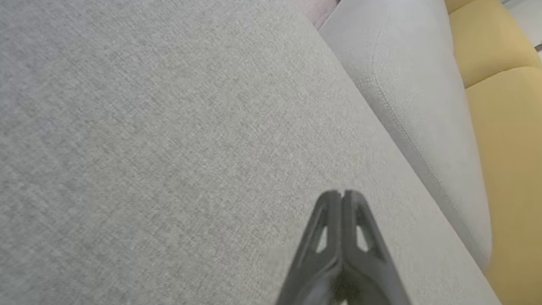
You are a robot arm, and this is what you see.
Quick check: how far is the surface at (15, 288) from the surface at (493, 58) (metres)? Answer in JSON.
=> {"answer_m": 1.885}
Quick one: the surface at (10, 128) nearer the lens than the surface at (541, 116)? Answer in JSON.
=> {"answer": true}
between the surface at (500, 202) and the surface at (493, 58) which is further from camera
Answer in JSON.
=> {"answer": "surface at (493, 58)"}
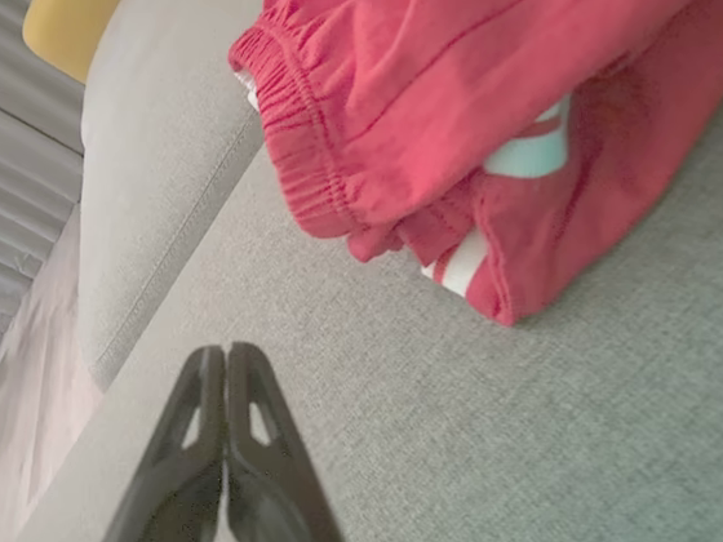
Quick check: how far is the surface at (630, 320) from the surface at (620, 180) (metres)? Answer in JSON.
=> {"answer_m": 0.035}
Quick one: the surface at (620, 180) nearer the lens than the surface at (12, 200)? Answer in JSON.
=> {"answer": true}
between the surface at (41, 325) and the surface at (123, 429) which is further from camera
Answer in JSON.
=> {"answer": "surface at (41, 325)"}
